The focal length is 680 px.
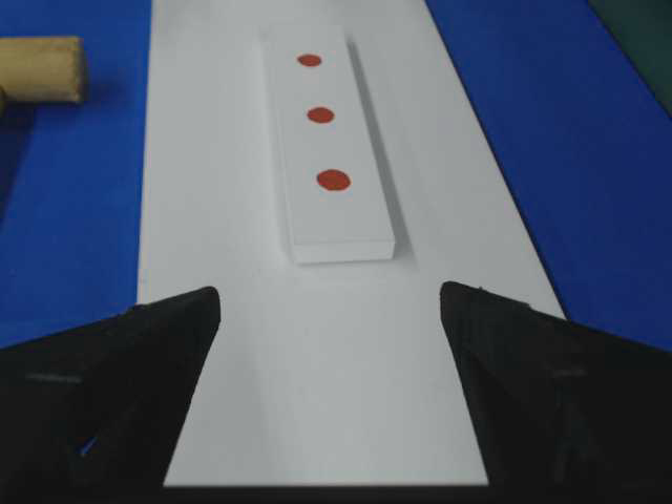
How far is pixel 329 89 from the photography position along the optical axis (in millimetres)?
450

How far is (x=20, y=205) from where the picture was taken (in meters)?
0.398

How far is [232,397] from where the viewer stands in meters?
0.324

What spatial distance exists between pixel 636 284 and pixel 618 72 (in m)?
0.206

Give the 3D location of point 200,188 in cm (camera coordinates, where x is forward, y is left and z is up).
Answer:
(41.3, 8.0, 4.4)

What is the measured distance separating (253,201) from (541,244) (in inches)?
6.73

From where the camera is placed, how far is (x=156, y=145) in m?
0.435

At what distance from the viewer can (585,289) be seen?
37.9 cm

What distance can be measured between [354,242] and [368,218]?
0.063 ft

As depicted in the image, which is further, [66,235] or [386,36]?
[386,36]

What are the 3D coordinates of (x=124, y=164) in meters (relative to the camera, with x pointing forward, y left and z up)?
(0.425, 0.129, 0.061)

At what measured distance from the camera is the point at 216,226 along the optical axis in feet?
1.293

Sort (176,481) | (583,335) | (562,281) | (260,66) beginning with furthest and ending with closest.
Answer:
(260,66) → (562,281) → (176,481) → (583,335)

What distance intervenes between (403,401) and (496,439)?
20.1 centimetres

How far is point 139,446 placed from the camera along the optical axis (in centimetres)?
12.3

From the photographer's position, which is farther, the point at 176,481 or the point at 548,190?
the point at 548,190

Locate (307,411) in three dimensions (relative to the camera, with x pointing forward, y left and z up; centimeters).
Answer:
(31.9, 1.2, -7.0)

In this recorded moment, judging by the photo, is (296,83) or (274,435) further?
(296,83)

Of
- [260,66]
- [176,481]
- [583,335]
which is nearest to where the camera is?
[583,335]

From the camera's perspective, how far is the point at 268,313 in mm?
357

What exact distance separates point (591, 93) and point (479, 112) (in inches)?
3.49

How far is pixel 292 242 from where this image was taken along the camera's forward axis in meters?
0.362
